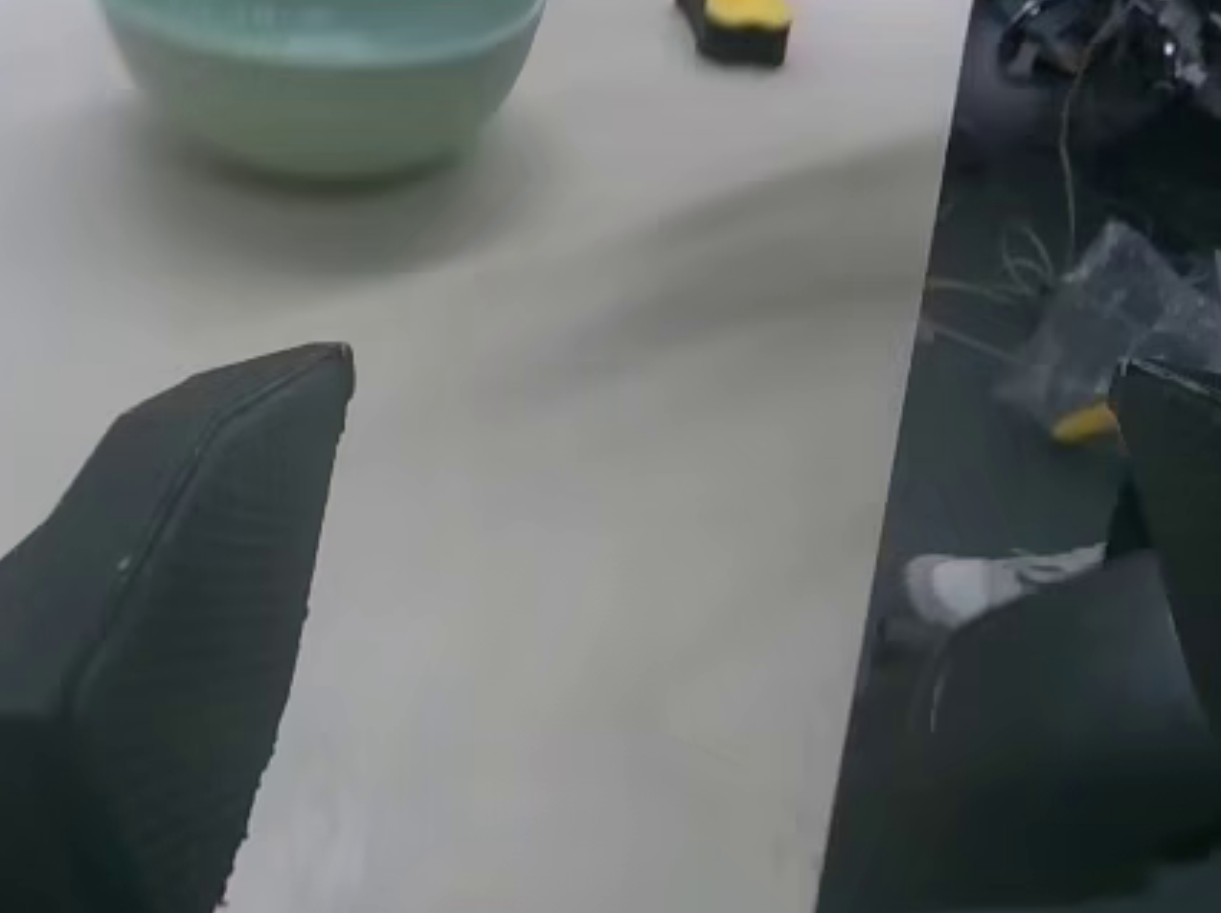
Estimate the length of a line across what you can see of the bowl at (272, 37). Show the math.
Actual size ≈ 11.0 cm
Opposite edges: (110, 37), (532, 37)
Apparent size = 532 - 110 = 422 px
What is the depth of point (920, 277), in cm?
35.0
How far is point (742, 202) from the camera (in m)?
0.37
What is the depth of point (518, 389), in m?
0.28
